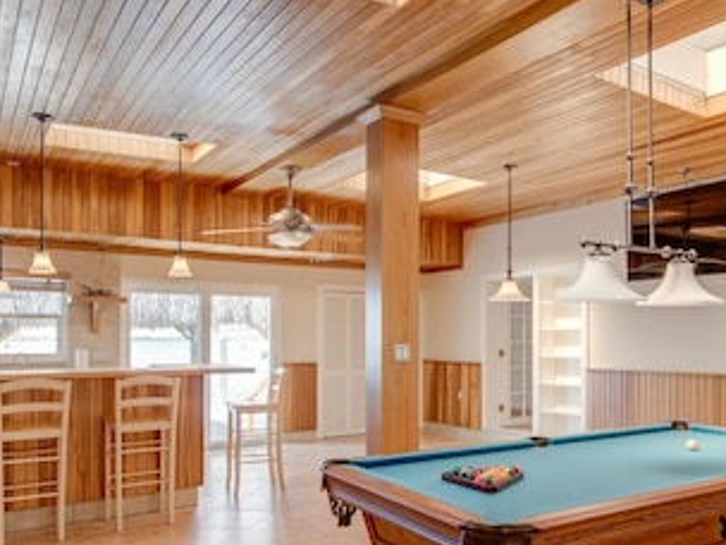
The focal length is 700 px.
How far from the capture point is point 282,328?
29.9 feet

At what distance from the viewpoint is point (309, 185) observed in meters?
7.36

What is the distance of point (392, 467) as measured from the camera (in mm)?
3101

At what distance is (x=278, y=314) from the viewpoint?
29.9 feet

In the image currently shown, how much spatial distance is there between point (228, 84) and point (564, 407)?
5021 millimetres

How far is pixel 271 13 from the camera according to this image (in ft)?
11.7

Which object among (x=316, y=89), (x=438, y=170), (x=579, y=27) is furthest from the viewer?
(x=438, y=170)

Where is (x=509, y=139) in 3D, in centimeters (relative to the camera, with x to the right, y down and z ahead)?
(115, -101, 536)

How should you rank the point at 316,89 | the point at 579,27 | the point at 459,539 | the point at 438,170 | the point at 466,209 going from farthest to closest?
1. the point at 466,209
2. the point at 438,170
3. the point at 316,89
4. the point at 579,27
5. the point at 459,539

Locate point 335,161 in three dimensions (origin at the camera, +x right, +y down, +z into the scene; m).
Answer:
(-0.18, -0.93, 6.23)

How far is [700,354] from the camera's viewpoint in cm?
581

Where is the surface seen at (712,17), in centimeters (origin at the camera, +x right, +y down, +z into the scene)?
(166, -121, 318)

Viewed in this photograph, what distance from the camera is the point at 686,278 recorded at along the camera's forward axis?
317 cm

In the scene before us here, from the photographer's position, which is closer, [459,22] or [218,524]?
[459,22]

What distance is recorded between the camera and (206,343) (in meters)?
8.78

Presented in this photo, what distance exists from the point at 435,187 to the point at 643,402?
10.6ft

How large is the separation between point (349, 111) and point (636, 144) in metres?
2.15

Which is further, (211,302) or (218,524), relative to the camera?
(211,302)

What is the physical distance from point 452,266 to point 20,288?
4.72 m

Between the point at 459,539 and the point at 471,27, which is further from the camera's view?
the point at 471,27

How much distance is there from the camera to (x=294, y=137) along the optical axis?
561cm

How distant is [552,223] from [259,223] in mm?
3142

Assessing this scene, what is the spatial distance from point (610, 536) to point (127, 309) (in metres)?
7.12
